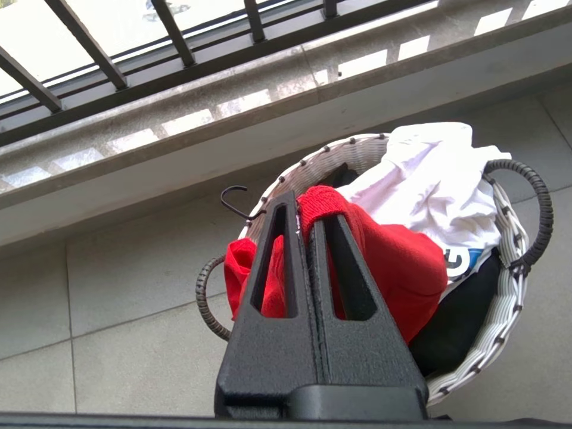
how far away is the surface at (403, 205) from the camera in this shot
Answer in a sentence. The range from the camera to the surface at (403, 205) is 0.511 meters.
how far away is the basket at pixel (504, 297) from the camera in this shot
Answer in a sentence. The range from the camera to the basket at pixel (504, 297) is 0.479 meters.
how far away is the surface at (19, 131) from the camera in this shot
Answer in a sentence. The range from the camera to the surface at (19, 131) is 0.674 meters.
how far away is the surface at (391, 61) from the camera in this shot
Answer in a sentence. The range from the camera to the surface at (391, 61) is 0.678 meters.
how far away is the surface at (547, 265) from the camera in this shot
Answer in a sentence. The range from the camera to the surface at (547, 265) is 0.789 meters.
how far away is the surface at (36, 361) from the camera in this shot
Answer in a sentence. The range from the camera to the surface at (36, 361) is 0.864 meters.
